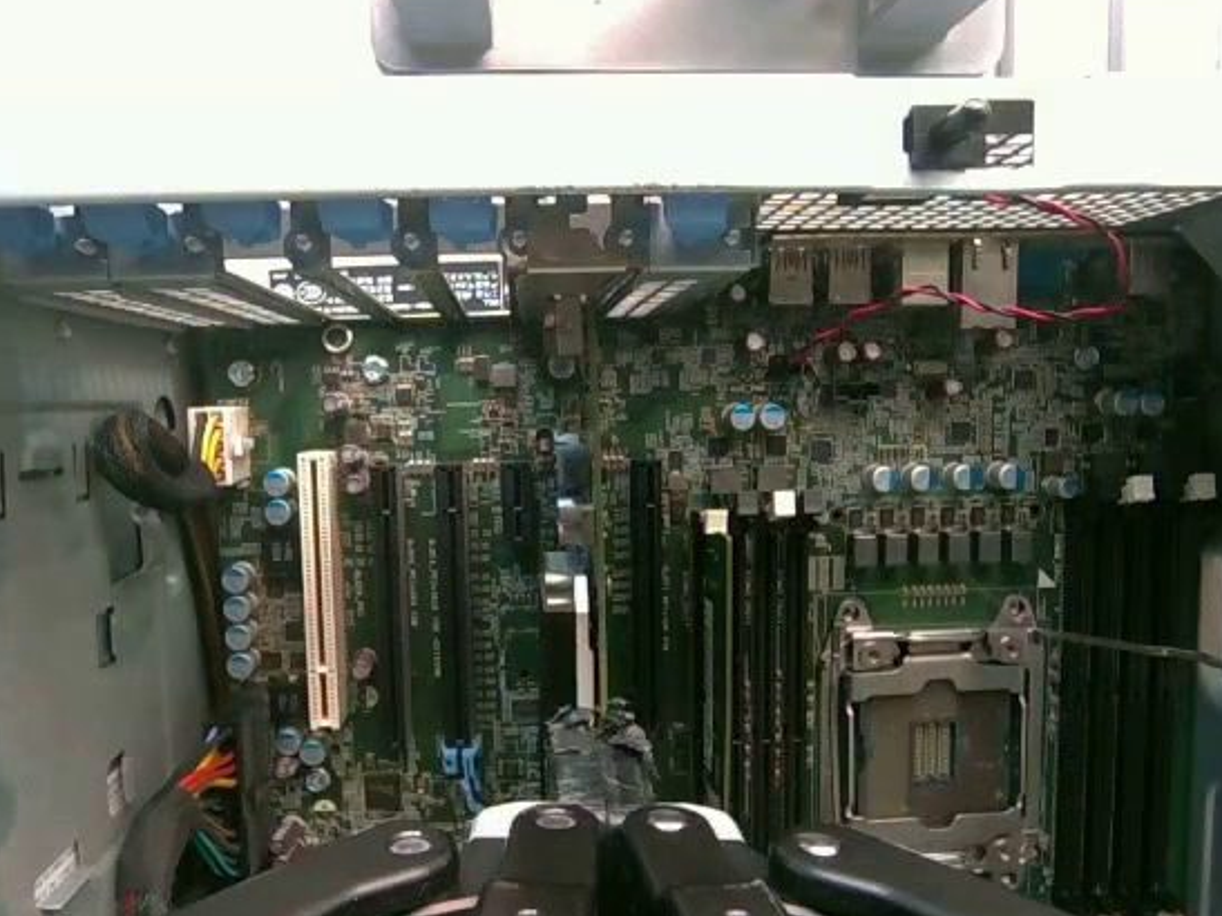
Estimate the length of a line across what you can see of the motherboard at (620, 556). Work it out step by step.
True size ≈ 31.4 cm
Opposite edges: (221, 531), (1180, 593)
Size in pixels = √((1180 - 221)² + (593 - 531)²) = 961 px
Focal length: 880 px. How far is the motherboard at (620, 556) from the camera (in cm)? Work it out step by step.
Distance from the camera = focal length · true size / size in pixels = 880 · 31.4 / 961 = 28.8 cm
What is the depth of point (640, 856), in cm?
10.3
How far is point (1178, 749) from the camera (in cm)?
29.3
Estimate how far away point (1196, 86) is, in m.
0.128
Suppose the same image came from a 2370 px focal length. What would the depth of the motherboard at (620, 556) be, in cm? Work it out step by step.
Distance from the camera = focal length · true size / size in pixels = 2370 · 31.4 / 961 = 77.4 cm
